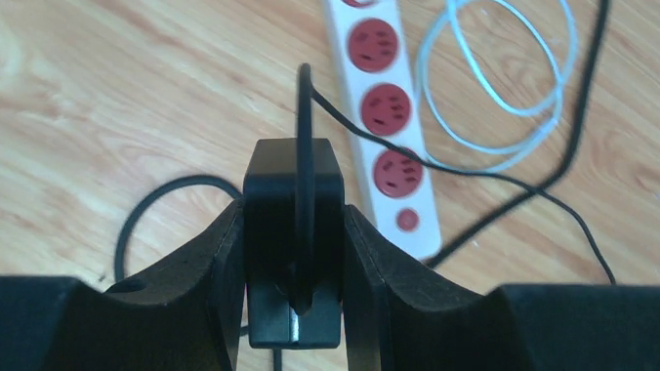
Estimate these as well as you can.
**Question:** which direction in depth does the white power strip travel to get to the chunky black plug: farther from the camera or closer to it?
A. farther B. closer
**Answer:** B

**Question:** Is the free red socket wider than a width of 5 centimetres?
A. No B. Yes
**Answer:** A

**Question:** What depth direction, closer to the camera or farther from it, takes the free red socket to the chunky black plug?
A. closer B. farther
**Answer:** A

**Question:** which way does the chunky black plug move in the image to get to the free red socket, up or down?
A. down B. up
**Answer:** B

